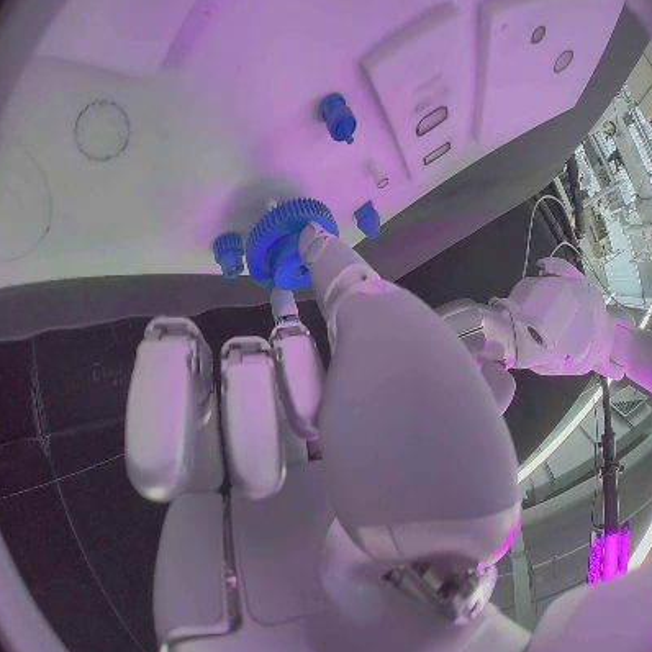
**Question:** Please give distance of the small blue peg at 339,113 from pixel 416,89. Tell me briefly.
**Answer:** About 0.05 meters, straight-line.

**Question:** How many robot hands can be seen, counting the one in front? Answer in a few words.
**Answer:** Two robot hands

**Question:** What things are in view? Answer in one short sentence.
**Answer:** A pale robot hand holds a large gear by a light-coloured surface with smaller parts on it, and another robot hand is at the right.

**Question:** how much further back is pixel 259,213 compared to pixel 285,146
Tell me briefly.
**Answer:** The gap is 0.04 meters.

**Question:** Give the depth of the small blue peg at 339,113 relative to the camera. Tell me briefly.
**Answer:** The depth is 0.09 meters.

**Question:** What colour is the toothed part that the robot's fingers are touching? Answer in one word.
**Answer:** Blue

